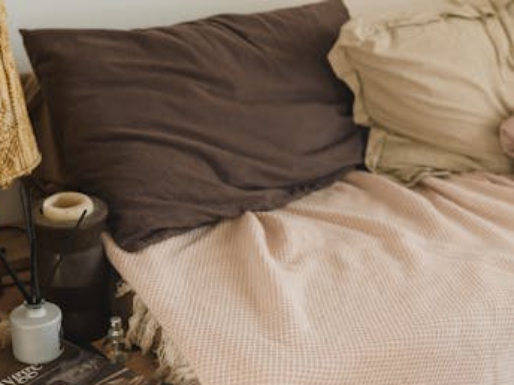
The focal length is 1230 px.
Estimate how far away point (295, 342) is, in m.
1.303
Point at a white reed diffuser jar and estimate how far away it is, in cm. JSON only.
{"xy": [36, 332], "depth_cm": 136.7}
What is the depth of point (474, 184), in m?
1.632
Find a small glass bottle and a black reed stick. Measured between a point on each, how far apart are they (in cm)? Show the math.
Small glass bottle: at (115, 342), depth: about 144.5 cm
Black reed stick: at (32, 243), depth: about 140.3 cm
Difference in the image plane: about 15.0 cm
Depth difference = 144.5 - 140.3 = 4.2 cm
Total distance = sqrt(difference in the image plane^2 + depth difference^2) = sqrt(15.0^2 + 4.2^2) = 15.6 cm
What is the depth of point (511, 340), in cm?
134.2
